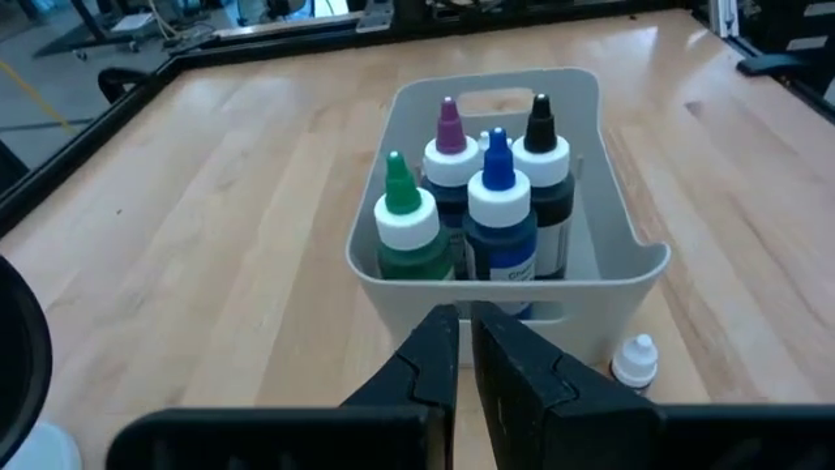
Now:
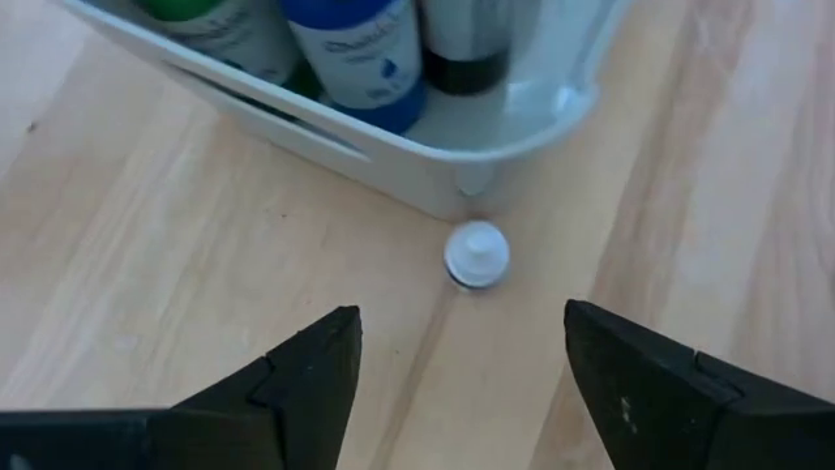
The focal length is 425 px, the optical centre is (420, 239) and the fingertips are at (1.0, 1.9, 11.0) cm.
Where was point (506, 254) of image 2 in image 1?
[655, 350]
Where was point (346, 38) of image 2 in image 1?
[520, 269]
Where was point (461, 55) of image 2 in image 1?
[551, 270]
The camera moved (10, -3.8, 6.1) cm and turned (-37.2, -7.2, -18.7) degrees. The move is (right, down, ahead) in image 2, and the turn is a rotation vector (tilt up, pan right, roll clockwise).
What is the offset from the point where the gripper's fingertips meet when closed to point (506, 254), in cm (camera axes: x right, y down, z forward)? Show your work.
Same point in image 1: (655, 350)
Lens distortion: small
Corrected for the turn = (655, 350) rotated by (37.2, 7.2, 18.7) degrees = (721, 153)
Shift in x = 721 − 506 = 215 px
Pixels from centre = 721 − 420 = 301 px
Depth = (focal length × move right − pixels from centre × move ahead) ÷ shift = (425 × 10 − 301 × 6.1) ÷ 215 = (4250 − 1836.1) ÷ 215 = 2413.9 ÷ 215 = 11.2 cm
Right of the camera = (x − centre x) × depth ÷ focal length = (506 − 420) × 11.2 ÷ 425 = 2.3 cm
Down from the camera = (y − centre y) × depth ÷ focal length = (254 − 239) × 11.2 ÷ 425 = 0.4 cm
Offset = (right, down, depth) − fingertips = (2.3, 0.4, 11.2) − (1.0, 1.9, 11.0) = (1.3, -1.5, 0.2) cm
If I closed now, would that point be between the fingertips? maybe
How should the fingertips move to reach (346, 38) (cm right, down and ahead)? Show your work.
Same point in image 1: (520, 269)
Lens distortion: small
Corrected for the turn = (520, 269) rotated by (37.2, 7.2, 18.7) degrees = (634, 14)
Shift in x = 634 − 346 = 288 px
Pixels from centre = 634 − 420 = 214 px
Depth = (focal length × move right − pixels from centre × move ahead) ÷ shift = (425 × 10 − 214 × 6.1) ÷ 288 = (4250 − 1305.4) ÷ 288 = 2944.6 ÷ 288 = 10.2 cm
Right of the camera = (x − centre x) × depth ÷ focal length = (346 − 420) × 10.2 ÷ 425 = -1.8 cm
Down from the camera = (y − centre y) × depth ÷ focal length = (38 − 239) × 10.2 ÷ 425 = -4.8 cm
Offset = (right, down, depth) − fingertips = (-1.8, -4.8, 10.2) − (1.0, 1.9, 11.0) = (-2.8, -6.7, -0.8) cm
If I closed now, would that point be between the fingertips? no
